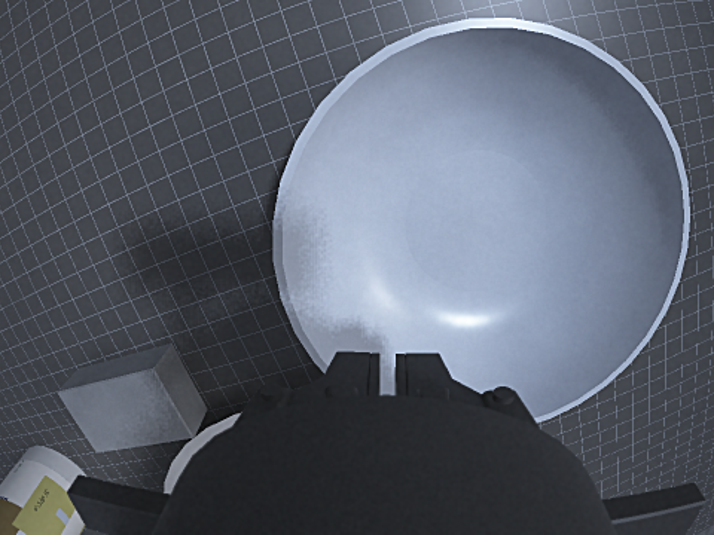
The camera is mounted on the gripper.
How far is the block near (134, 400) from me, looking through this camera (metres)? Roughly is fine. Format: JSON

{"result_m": 0.19}

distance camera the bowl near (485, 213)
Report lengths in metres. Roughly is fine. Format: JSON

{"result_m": 0.18}

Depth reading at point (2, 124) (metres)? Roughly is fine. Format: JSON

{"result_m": 0.17}

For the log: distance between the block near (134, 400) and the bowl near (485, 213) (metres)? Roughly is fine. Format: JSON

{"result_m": 0.18}

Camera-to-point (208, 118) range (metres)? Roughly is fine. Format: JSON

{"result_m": 0.17}

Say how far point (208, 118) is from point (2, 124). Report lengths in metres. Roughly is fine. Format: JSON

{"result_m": 0.11}

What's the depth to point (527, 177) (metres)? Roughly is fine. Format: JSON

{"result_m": 0.17}

